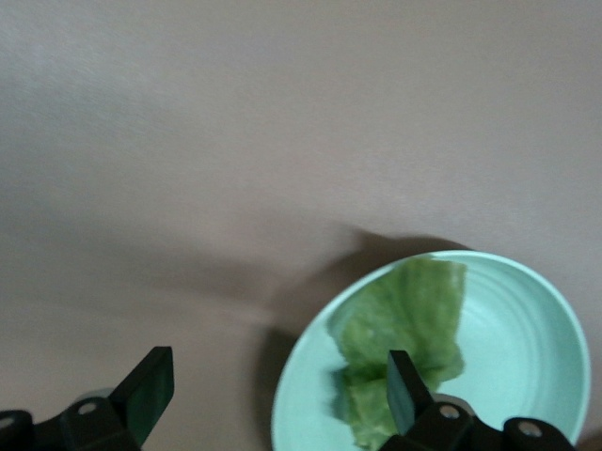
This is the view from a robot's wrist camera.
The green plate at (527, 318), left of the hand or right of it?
right
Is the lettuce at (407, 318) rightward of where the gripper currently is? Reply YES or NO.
YES
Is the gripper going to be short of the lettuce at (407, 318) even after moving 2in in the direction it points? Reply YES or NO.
NO
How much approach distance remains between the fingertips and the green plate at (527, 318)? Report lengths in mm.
63
